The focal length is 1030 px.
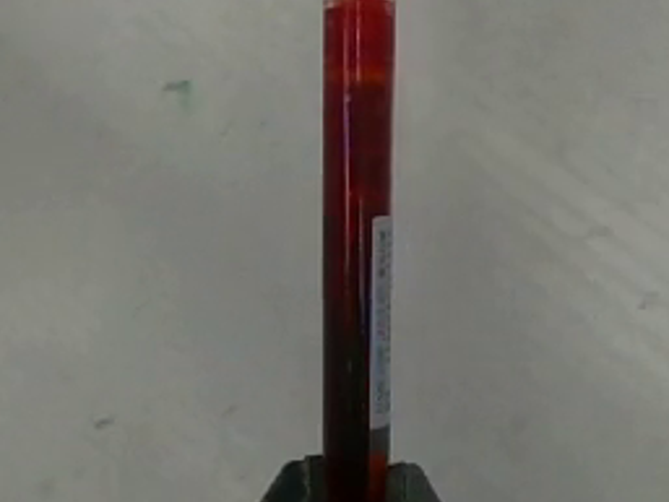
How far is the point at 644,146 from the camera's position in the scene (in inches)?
7.86

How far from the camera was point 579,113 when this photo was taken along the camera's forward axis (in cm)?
20.1

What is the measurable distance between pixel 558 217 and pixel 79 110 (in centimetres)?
9.9

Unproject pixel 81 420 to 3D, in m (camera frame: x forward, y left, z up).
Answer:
(0.212, 0.052, -0.035)

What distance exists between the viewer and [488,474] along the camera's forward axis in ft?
0.668

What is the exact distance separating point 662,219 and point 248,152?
0.272ft

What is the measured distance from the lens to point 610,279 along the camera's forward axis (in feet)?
0.658

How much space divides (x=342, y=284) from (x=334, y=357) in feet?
0.034

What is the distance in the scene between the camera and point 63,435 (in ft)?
0.699

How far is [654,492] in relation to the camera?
0.656 ft

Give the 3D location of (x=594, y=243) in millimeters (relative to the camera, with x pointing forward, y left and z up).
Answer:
(201, -51, 1)

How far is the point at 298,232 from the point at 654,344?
0.243ft

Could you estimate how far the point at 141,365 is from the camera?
211 millimetres

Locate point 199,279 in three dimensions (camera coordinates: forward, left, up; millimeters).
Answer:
(209, 27, -6)

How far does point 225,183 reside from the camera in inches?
8.22

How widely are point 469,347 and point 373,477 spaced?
6.8 cm

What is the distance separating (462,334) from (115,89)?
0.086 m

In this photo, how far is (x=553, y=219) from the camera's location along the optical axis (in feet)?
0.661
